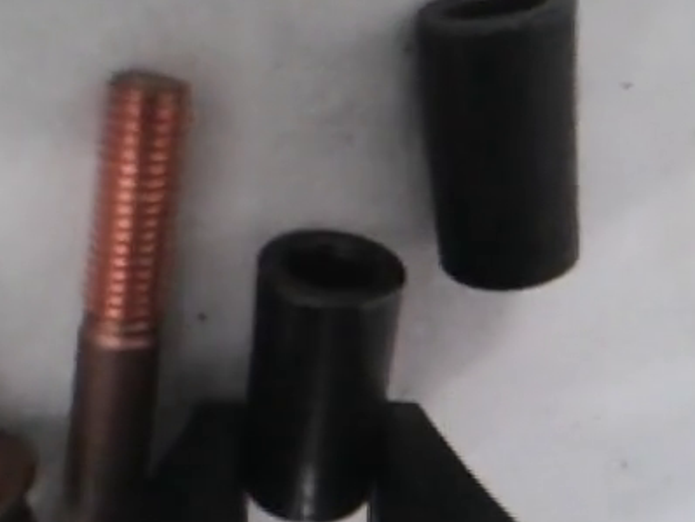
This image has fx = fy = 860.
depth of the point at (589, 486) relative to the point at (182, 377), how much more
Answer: 3.8 centimetres.
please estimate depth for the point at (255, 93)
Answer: 9.8 centimetres.
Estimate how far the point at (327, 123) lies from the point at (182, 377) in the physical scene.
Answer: 3.8 centimetres.
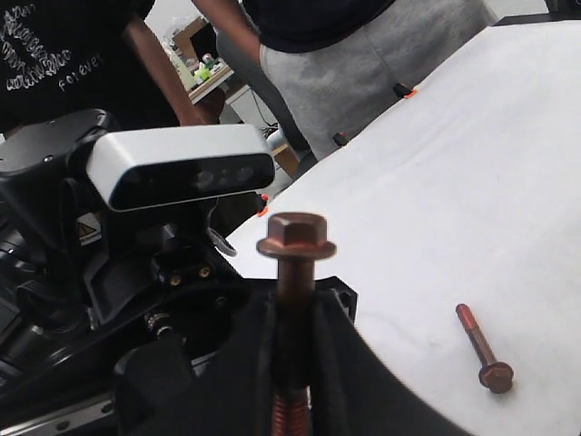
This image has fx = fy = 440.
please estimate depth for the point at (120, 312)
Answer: 16.6 centimetres.
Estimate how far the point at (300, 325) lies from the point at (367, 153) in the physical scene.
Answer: 53.4 centimetres.
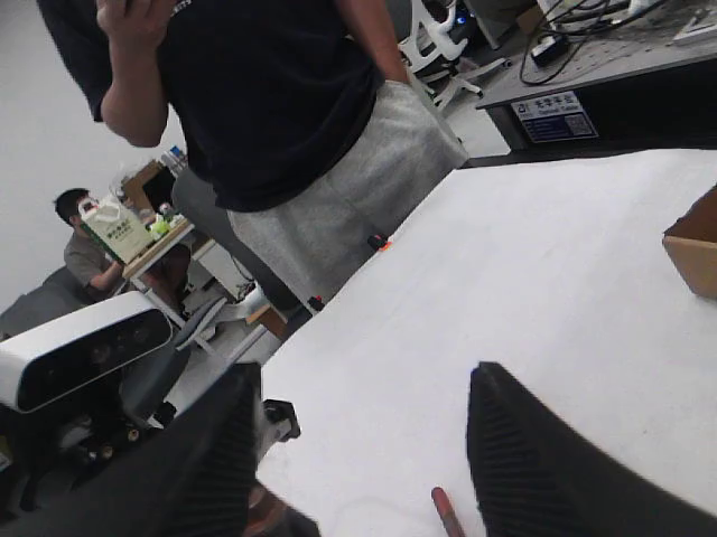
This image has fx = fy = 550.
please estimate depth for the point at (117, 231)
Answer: 287.1 centimetres.
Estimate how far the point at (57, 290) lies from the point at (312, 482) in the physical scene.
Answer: 266.3 centimetres.
